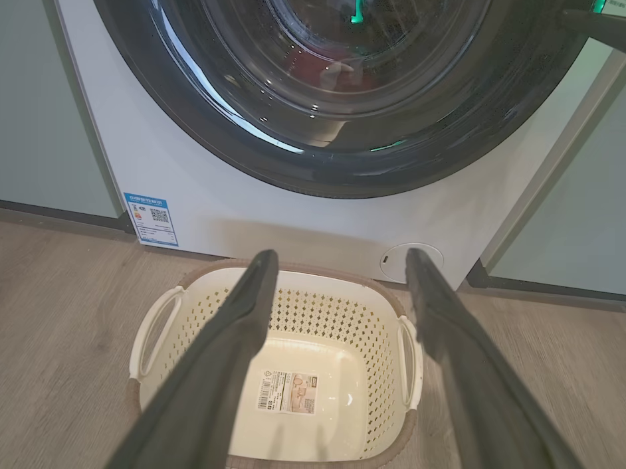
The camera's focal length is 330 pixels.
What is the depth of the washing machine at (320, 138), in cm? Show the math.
Physical size ≈ 58.4 cm
Edges: (99, 138), (537, 138)
Size in pixels = 537 - 99 = 438 px
Depth = focal length * physical size / size in pixels = 330 * 58.4 / 438 = 44.0 cm
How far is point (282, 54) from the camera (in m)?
0.384
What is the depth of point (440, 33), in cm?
34.3
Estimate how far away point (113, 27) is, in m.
0.316
